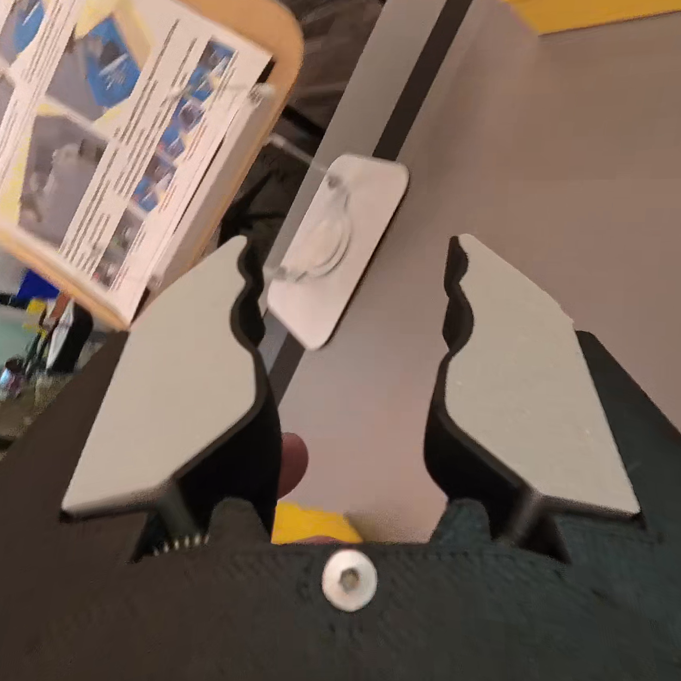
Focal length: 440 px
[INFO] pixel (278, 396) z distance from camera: 0.53 m.
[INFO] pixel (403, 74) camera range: 0.49 m.
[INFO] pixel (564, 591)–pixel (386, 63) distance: 0.62 m.
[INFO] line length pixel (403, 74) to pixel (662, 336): 0.42 m.
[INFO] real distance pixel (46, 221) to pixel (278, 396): 0.30 m.
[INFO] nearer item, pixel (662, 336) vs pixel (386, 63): Pixel (662, 336).
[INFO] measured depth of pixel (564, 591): 0.05 m.
